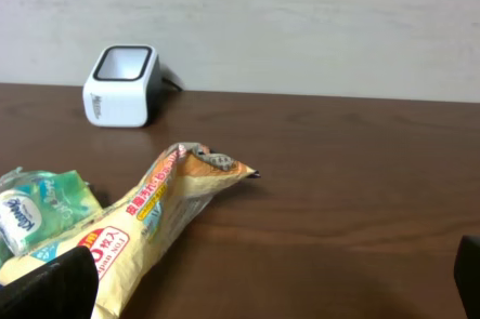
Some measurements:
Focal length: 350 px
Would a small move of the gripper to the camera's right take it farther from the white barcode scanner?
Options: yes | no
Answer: yes
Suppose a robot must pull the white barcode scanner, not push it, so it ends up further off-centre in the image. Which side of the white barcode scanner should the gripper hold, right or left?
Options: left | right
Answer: left
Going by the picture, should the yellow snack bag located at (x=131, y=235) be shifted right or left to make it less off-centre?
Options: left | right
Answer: right
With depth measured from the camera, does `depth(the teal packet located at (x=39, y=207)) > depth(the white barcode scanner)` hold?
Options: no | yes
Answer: no
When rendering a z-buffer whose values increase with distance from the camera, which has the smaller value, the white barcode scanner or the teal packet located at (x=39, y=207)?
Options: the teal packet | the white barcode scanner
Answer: the teal packet
